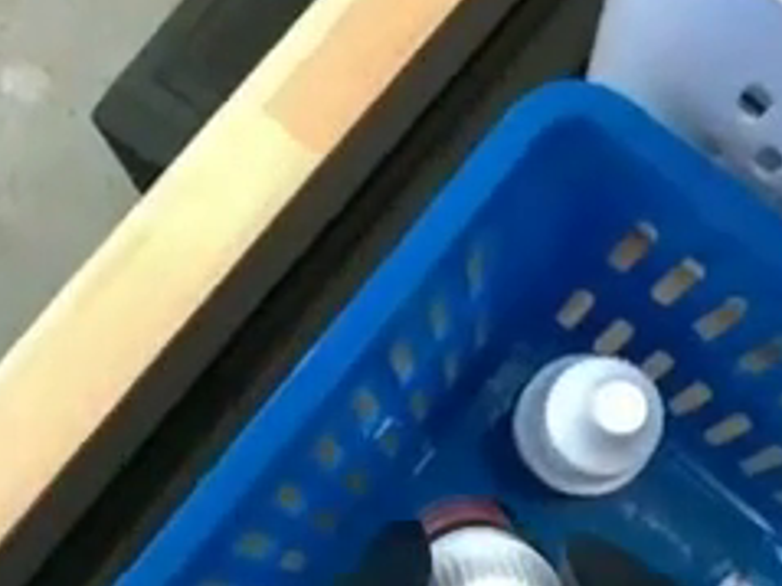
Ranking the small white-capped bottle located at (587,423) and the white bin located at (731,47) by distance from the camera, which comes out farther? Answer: The small white-capped bottle is the more distant one.
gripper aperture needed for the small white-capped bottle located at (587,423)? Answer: Looks like 0.016 meters.
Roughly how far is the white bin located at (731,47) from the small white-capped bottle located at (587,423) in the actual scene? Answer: I'd say 0.043 meters.
